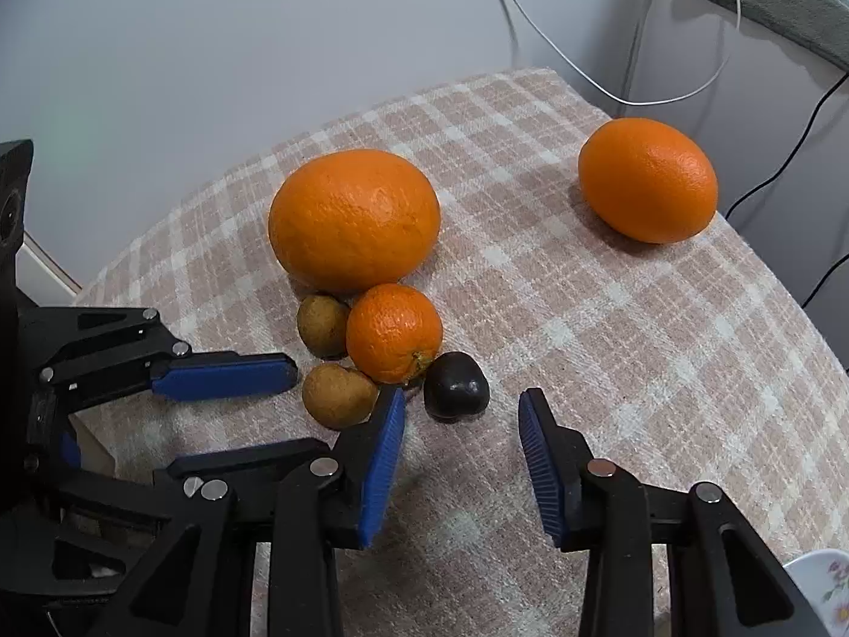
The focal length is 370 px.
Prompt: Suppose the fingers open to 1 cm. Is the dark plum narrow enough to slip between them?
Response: No.

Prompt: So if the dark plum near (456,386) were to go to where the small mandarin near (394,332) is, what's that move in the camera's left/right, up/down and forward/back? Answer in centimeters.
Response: Left: 2 cm, up: 2 cm and back: 0 cm.

